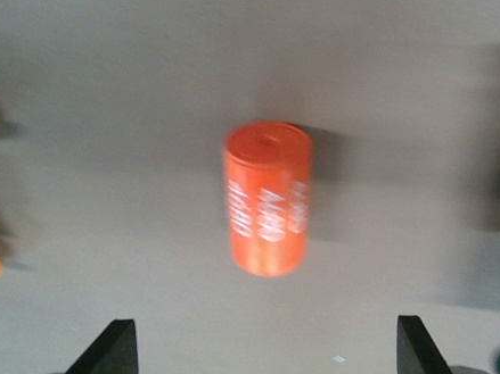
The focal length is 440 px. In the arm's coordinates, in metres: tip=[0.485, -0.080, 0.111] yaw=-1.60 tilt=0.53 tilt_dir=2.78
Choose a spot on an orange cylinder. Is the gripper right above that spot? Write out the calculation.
Orange cylinder: at (268, 197)
Where the gripper would land: (309, 179)
Gap right in the image ≈ -0.019 m
Gap up in the image ≈ 0.000 m
Image right, in the arm's axes = (cos(yaw), sin(yaw)) = (cos(-1.60), sin(-1.60)) = (-0.029, -1.000)
Image up, in the arm's axes = (-sin(yaw), cos(yaw)) = (1.000, -0.029)
Move = gap right * image right + gap up * image up = -0.019 * (-0.029, -1.000) + 0.000 * (1.000, -0.029) = (0.001, 0.019) m
Target = tip + move = (0.485, -0.080) + (0.001, 0.019) = (0.486, -0.061) m
Length of the move = sqrt(0.001^2 + 0.019^2) = 0.019 m
Lined up (within 0.02 m)? 0.019 < 0.02, so yes
